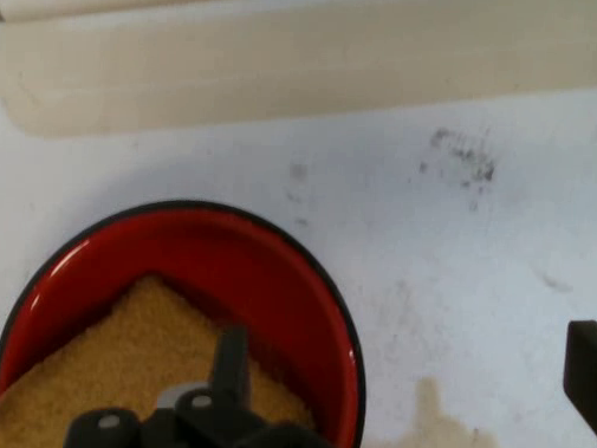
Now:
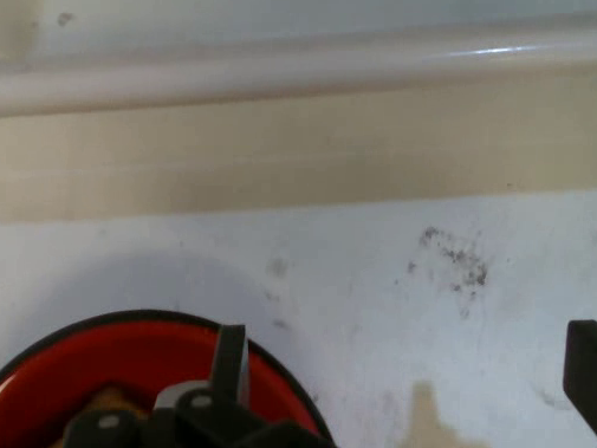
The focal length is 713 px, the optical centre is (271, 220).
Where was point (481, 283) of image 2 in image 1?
[489, 178]
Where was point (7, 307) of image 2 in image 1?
[53, 213]
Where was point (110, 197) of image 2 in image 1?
[142, 112]
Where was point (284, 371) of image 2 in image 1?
[302, 250]
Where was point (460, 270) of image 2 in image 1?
[469, 167]
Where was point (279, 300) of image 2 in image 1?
[300, 201]
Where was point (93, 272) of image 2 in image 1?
[129, 180]
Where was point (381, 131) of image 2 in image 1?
[394, 41]
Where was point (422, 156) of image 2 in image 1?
[433, 63]
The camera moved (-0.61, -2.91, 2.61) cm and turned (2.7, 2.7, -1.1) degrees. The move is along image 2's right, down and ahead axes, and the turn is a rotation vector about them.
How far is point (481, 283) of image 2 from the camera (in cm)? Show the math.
Same point in image 1: (489, 178)
Lens distortion: small
Corrected for the turn = (489, 178) rotated by (-2.7, -2.7, 1.1) degrees = (453, 216)
Disparity in y = 216 - 283 = -67 px
Pixels from centre = 216 - 220 = -4 px
Depth = (focal length × move down - pixels from centre × move ahead) / disparity = (713 × (-2.91) - (-4) × 2.61) / (-67) = (-2074.83 - (-10.44)) / (-67) = -2064.39 / (-67) = 30.8 cm
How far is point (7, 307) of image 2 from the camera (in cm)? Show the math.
Same point in image 1: (53, 213)
Lens distortion: small
Corrected for the turn = (53, 213) rotated by (-2.7, -2.7, 1.1) degrees = (15, 242)
Disparity in y = 242 - 307 = -65 px
Pixels from centre = 242 - 220 = 22 px
Depth = (focal length × move down - pixels from centre × move ahead) / disparity = (713 × (-2.91) - 22 × 2.61) / (-65) = (-2074.83 - 57.42) / (-65) = -2132.25 / (-65) = 32.8 cm
